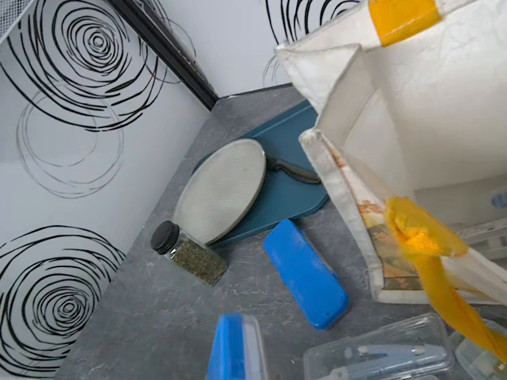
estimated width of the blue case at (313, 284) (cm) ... 5.2
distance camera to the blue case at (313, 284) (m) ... 0.415
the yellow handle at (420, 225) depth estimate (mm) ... 157
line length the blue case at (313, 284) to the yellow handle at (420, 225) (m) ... 0.264
